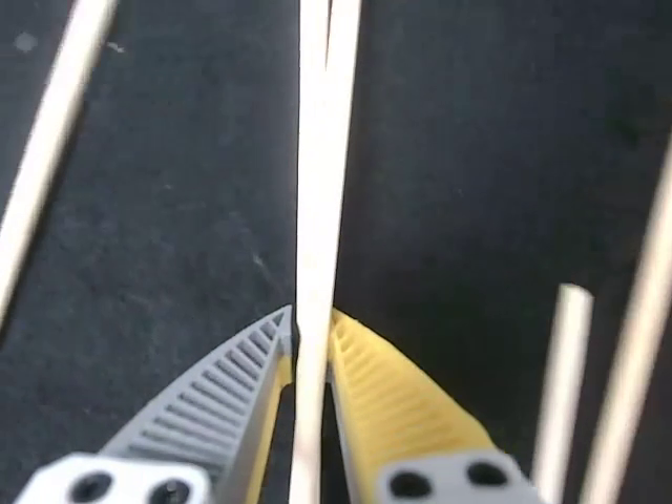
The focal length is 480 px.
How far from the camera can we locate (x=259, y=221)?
0.386 feet

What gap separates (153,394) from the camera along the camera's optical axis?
12.9 cm

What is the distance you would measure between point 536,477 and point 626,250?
6.5 centimetres

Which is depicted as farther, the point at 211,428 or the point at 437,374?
the point at 437,374

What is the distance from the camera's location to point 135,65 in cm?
10.9

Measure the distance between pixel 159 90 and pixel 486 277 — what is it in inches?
3.53

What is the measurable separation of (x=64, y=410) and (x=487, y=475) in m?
0.11

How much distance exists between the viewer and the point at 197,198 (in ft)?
0.38

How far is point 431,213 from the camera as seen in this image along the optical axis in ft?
0.38

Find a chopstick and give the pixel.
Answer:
(314, 156)

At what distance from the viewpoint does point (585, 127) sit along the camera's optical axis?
108mm

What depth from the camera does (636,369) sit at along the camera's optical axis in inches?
4.78

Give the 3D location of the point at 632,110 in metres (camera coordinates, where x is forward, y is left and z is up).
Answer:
(0.107, -0.069, 0.030)

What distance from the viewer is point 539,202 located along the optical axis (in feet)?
0.37

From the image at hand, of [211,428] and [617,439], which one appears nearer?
[211,428]

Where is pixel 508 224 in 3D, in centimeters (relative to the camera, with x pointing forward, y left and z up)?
(11.4, -4.4, 0.5)

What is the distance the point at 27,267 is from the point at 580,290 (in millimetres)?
138
